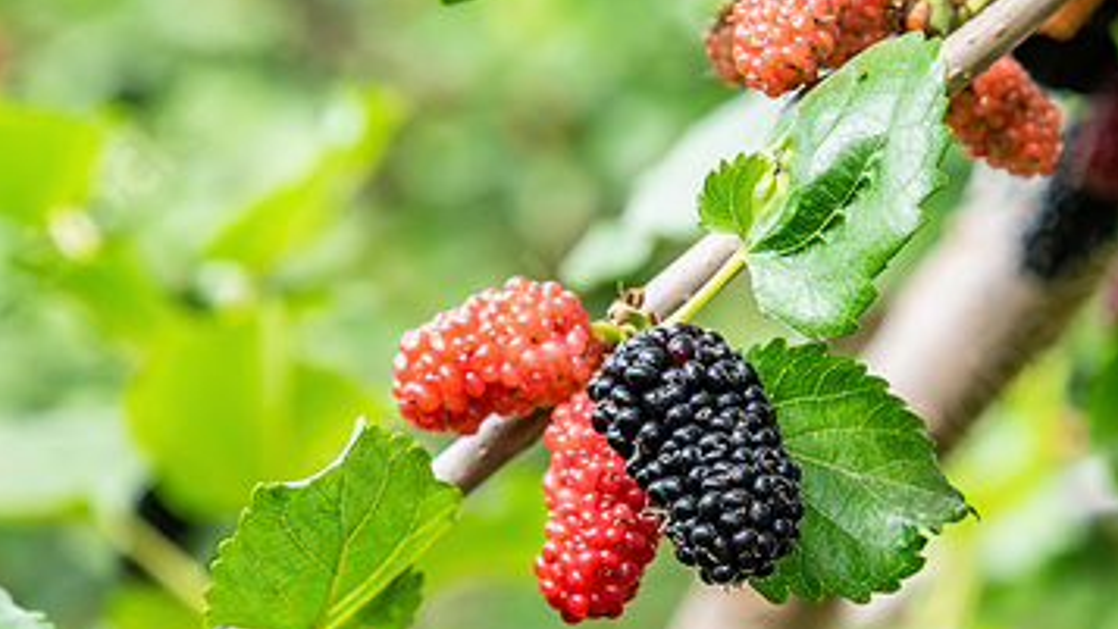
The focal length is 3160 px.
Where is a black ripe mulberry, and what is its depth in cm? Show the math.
Position in the image: (703, 449)
Opposite edges: (640, 333), (768, 567)
Size in the image = √((768 − 640)² + (567 − 333)²) = 267 px
Physical size ≈ 2.4 cm
Depth = focal length × physical size ÷ size in the image = 3160 × 2.4 ÷ 267 = 28.4 cm
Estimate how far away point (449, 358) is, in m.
0.30
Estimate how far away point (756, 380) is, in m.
0.29
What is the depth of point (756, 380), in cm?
29.3
